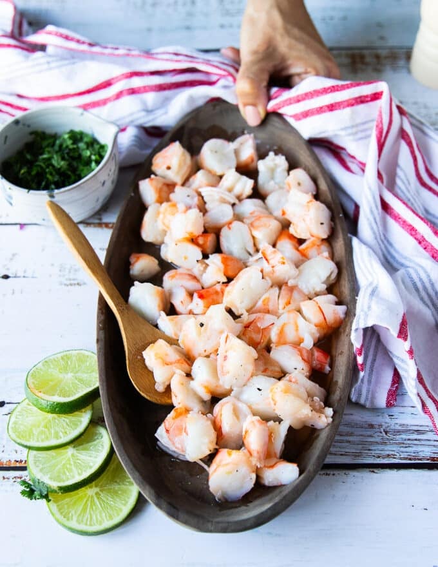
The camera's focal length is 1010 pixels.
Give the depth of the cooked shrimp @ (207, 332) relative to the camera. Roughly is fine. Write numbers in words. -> six hundred twenty-three millimetres
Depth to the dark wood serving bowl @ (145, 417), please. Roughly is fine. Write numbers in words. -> six hundred twenty-three millimetres
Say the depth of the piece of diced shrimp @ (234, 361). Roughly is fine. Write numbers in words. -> five hundred ninety-eight millimetres
